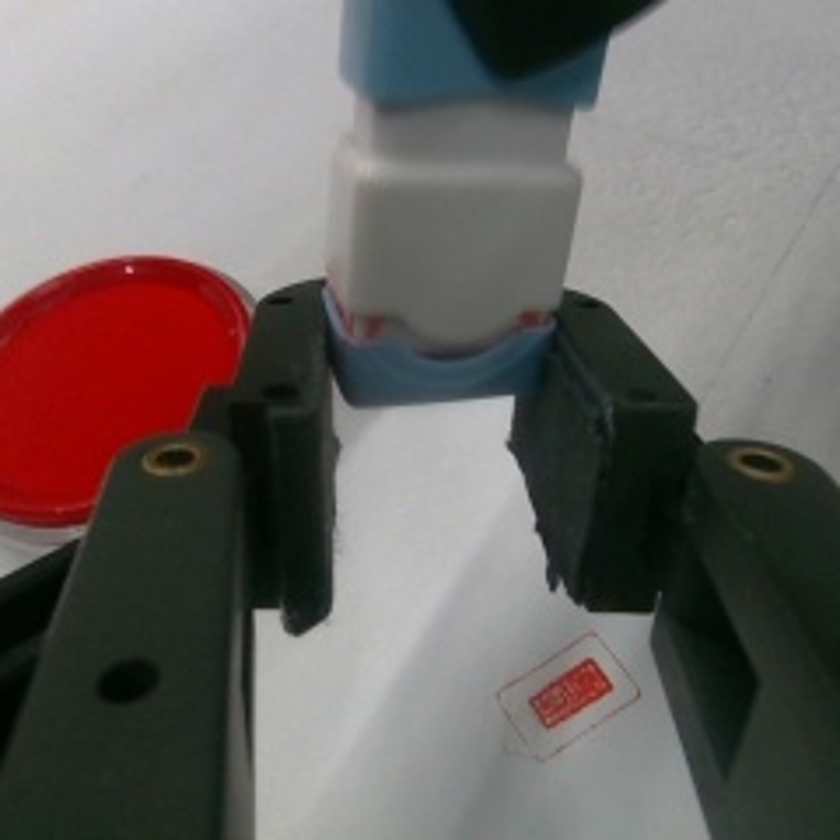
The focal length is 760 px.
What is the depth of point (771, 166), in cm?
20.4
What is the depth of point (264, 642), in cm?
14.6
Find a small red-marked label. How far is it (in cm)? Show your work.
Position in the image: (579, 687)
Edge pixels: (507, 734), (619, 662)
Size in the image = √((619 - 507)² + (734 - 662)²) = 133 px
Physical size ≈ 2.4 cm
Depth = focal length · physical size / size in the image = 760 · 2.4 / 133 = 13.7 cm
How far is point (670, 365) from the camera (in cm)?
17.0
